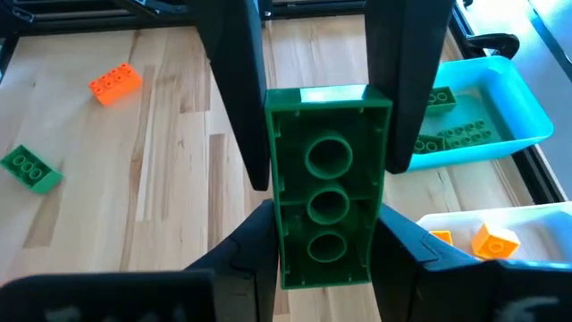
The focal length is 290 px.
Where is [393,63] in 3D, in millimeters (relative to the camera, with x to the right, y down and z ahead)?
(27, -26, 77)

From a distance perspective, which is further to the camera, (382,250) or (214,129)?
(214,129)

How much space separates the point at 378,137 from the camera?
0.078m

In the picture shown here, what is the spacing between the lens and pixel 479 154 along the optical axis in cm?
35.5

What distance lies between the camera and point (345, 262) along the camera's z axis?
99mm

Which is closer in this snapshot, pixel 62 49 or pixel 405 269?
pixel 405 269

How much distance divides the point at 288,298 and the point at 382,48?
0.293 meters

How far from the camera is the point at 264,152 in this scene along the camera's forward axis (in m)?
0.084

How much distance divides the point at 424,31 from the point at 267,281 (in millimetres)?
76

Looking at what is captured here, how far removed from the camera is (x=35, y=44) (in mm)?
473

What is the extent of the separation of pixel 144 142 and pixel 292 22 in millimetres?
313

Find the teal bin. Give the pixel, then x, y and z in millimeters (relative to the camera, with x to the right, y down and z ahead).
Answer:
(500,107), at (294, -76, 404)

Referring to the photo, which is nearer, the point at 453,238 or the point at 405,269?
the point at 405,269

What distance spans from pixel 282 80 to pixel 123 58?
0.260m

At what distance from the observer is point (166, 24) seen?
48.5 centimetres

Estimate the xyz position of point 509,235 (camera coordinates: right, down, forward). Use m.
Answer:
(0.235, 0.079, 0.309)

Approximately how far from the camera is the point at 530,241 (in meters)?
0.338

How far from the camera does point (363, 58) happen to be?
1.529 ft
